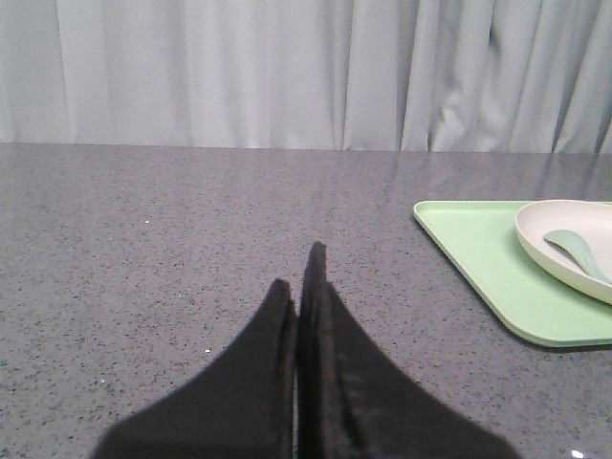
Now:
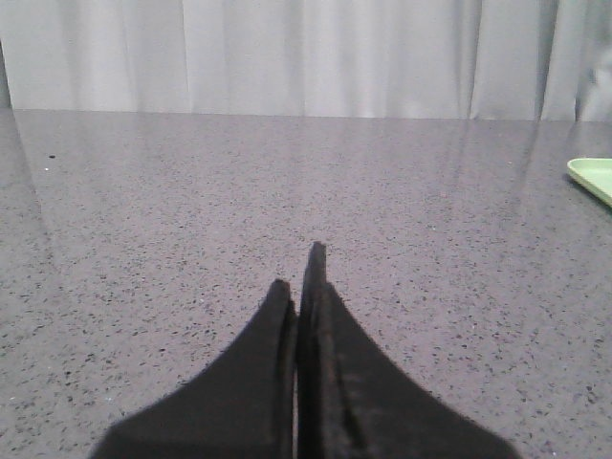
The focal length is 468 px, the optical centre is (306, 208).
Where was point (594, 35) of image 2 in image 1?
[442, 79]
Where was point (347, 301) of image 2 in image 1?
hidden
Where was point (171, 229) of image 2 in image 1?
[64, 297]
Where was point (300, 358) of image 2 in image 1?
on the gripper
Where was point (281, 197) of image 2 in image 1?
[171, 250]
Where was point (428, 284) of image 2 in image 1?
hidden
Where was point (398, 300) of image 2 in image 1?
hidden
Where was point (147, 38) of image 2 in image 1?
[21, 65]
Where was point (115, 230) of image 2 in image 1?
[6, 302]
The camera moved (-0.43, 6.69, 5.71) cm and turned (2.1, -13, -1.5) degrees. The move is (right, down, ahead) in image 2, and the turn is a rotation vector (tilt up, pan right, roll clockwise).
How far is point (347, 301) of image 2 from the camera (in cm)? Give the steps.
Same point in image 1: hidden, so can't triangulate
Depth ≈ 27.6 cm
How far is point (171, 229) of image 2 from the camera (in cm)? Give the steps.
Same point in image 1: (64, 297)
Lens distortion: small
Corrected for the turn = (64, 297) rotated by (-2.1, 13, 1.5) degrees = (183, 302)
Shift in y = 302 - 229 = 73 px
Pixels from centre = 302 - 208 = 94 px
Depth = (focal length × move down - pixels from centre × move ahead) / shift = (468 × 6.69 - 94 × 5.71) / 73 = (3130.92 - 536.74) / 73 = 2594.18 / 73 = 35.5 cm
